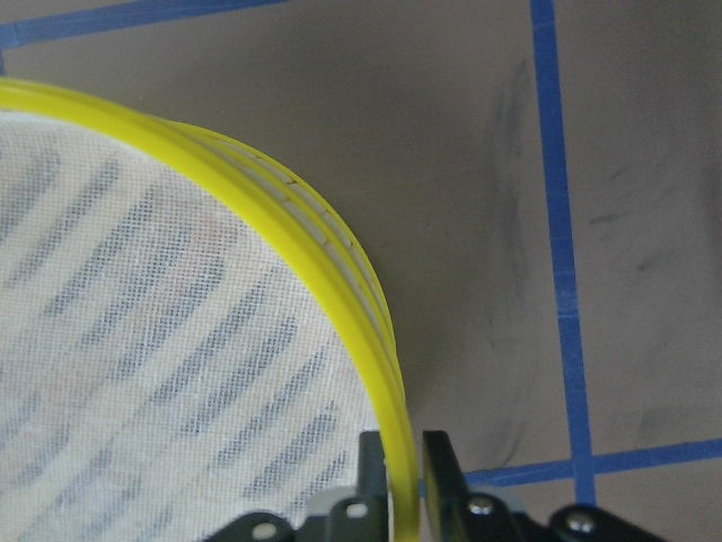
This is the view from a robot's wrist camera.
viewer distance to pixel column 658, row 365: 9.6 inches.
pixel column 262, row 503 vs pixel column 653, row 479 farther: Pixel column 653, row 479.
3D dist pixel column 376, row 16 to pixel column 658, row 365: 8.0 inches.
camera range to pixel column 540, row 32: 8.8 inches.
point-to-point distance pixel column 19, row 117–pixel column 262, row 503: 5.3 inches.
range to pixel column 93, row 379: 6.6 inches.
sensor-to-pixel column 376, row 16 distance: 8.7 inches.
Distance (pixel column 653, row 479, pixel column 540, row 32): 8.5 inches.
